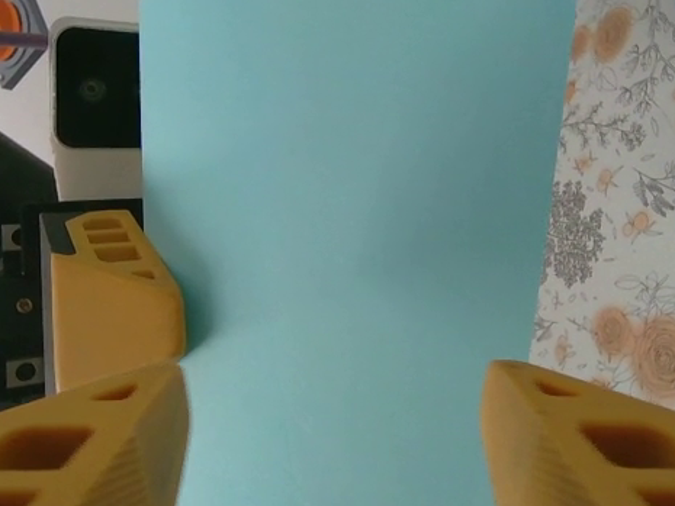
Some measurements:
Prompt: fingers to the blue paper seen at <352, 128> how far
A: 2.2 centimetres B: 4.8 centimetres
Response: B

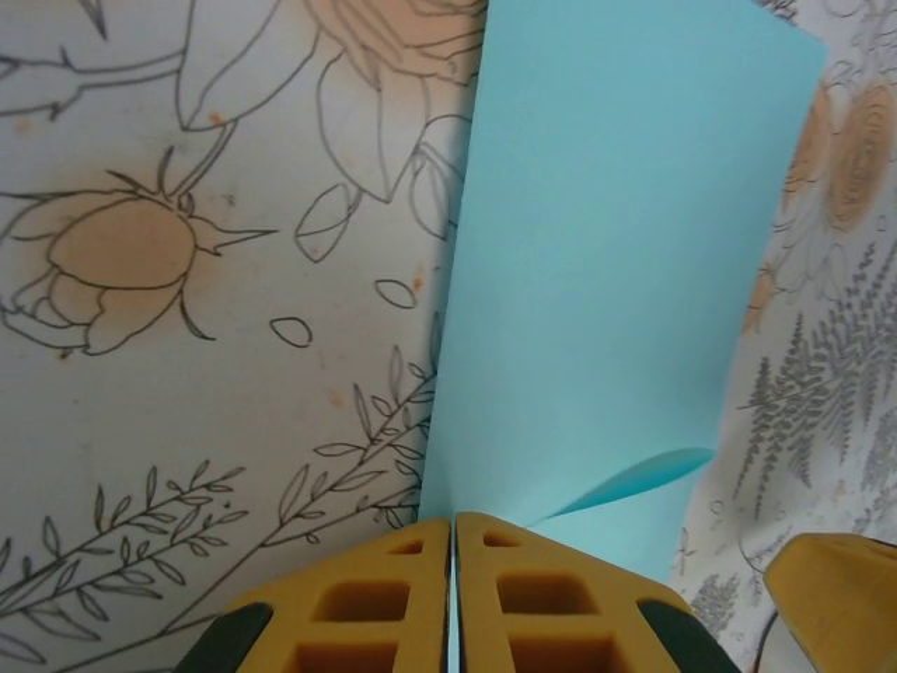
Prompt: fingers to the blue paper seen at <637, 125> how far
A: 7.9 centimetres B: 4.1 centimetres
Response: A

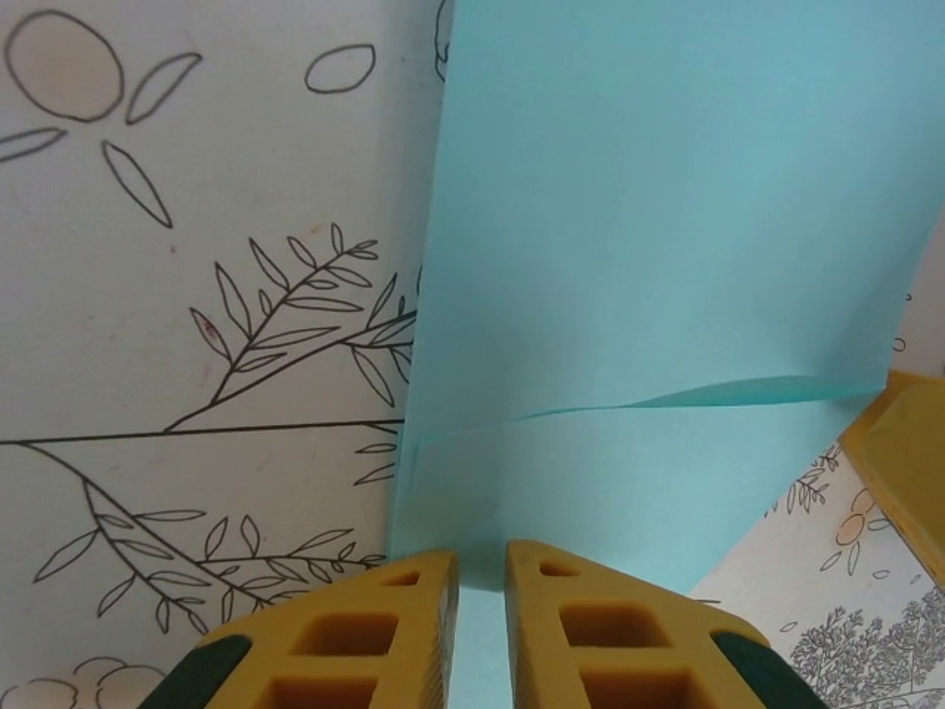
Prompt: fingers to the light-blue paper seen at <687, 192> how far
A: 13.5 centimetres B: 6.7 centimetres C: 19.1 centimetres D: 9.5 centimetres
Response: B

